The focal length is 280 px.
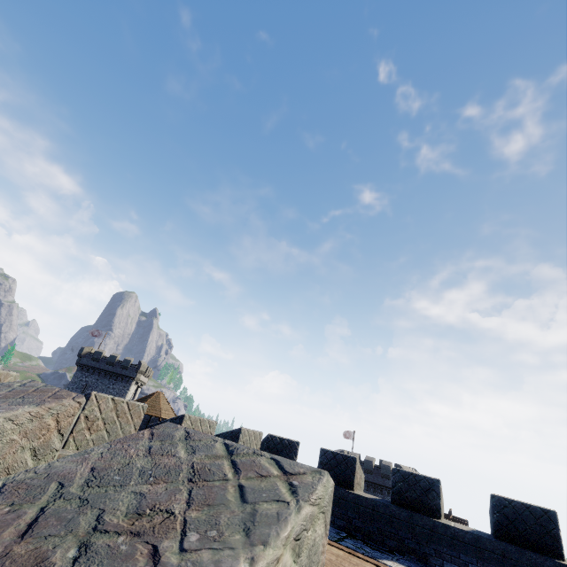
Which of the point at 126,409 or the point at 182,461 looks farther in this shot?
the point at 126,409

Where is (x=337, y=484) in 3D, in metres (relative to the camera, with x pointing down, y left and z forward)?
(6.76, -1.83, 9.55)

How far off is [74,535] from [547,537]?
1080cm

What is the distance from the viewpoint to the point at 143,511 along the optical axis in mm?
1147

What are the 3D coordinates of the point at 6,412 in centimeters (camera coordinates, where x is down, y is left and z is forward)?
(105, 225, 230)

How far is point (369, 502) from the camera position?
8.70 metres

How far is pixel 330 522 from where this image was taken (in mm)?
8906

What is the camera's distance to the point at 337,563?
6125 mm

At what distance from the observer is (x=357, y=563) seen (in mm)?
6410

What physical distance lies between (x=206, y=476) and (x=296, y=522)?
0.52 metres

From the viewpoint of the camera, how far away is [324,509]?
1.33 meters

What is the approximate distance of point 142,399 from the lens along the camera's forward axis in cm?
3058

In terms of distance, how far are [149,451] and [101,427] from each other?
510 cm

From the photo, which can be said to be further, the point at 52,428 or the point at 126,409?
the point at 126,409

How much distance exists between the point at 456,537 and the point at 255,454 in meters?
9.45

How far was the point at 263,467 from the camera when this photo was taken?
4.98 feet

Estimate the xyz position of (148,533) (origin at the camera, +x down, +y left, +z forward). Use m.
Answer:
(0.91, 0.49, 1.03)

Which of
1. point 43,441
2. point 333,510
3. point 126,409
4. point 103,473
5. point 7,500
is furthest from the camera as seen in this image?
point 333,510

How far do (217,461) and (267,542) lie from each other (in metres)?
0.65

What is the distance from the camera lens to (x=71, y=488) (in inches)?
50.7

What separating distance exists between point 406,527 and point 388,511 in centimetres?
54

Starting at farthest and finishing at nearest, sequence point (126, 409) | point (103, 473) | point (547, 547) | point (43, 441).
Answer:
point (547, 547) → point (126, 409) → point (43, 441) → point (103, 473)
